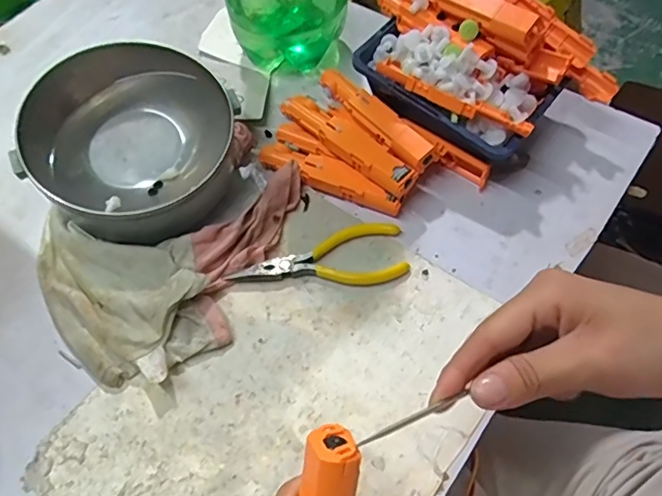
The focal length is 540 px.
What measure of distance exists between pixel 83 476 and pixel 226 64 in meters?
0.359

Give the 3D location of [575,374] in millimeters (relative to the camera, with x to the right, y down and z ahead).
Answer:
(105, 54, 231)

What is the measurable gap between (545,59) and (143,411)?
0.371 m

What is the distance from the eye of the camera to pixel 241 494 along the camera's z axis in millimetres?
316

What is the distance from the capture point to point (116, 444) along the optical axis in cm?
33.8

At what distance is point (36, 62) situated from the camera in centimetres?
52.8

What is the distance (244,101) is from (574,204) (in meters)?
0.278

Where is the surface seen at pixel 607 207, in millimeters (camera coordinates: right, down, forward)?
(204, -30, 398)

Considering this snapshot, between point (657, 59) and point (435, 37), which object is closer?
point (435, 37)

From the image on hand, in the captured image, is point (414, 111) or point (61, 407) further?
point (414, 111)

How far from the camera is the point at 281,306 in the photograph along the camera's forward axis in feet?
1.245

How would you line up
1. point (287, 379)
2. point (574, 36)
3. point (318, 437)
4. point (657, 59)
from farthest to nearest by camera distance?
point (657, 59) > point (574, 36) > point (287, 379) > point (318, 437)

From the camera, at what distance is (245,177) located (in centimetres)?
43.9

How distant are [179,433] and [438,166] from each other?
270 millimetres

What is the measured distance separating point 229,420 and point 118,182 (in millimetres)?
188

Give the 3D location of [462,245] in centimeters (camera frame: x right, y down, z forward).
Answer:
(9.6, -0.2, 39.4)

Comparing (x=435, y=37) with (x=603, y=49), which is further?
(x=603, y=49)

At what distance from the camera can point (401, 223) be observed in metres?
0.408

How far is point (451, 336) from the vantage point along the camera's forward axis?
1.178 ft

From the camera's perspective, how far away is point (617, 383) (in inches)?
9.10

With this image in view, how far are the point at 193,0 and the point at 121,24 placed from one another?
75 mm

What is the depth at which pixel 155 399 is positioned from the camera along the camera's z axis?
35.1 centimetres

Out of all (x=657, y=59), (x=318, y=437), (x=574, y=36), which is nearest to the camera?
(x=318, y=437)
